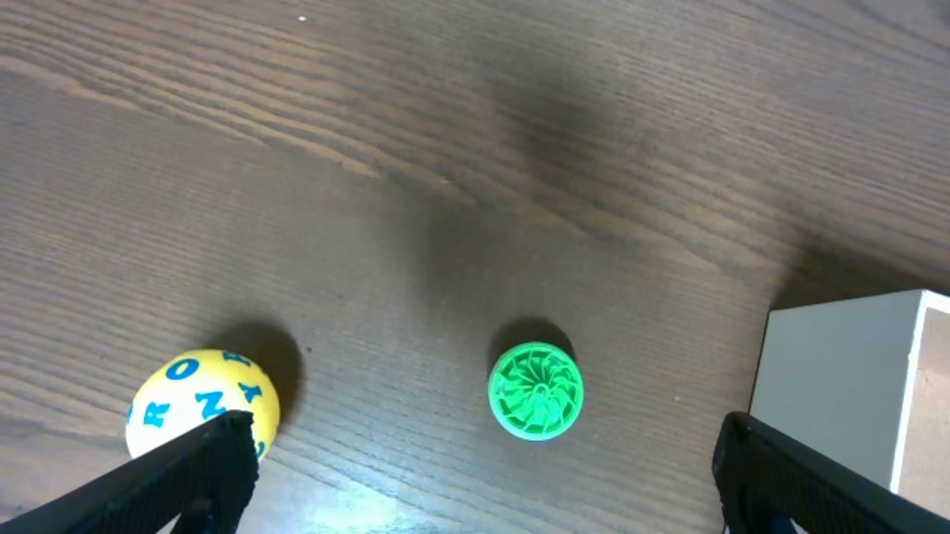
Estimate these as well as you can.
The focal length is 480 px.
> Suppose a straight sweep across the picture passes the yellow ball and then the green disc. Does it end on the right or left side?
right
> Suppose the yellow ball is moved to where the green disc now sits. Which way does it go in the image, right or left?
right
